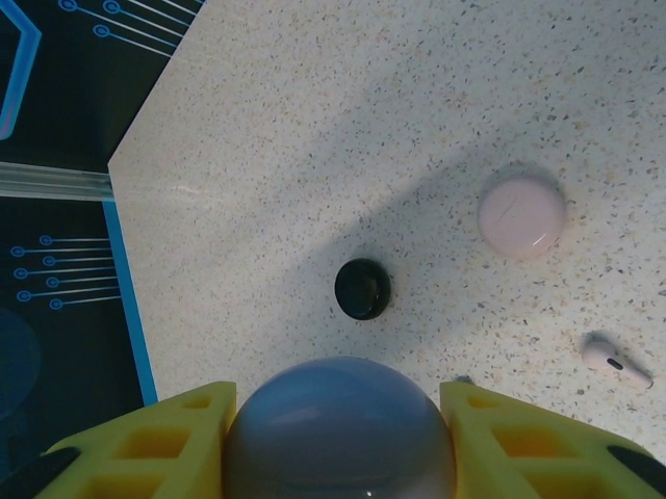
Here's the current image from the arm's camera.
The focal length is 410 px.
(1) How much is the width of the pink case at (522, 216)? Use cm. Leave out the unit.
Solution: 4.7
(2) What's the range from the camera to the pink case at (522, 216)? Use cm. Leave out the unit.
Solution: 23.4
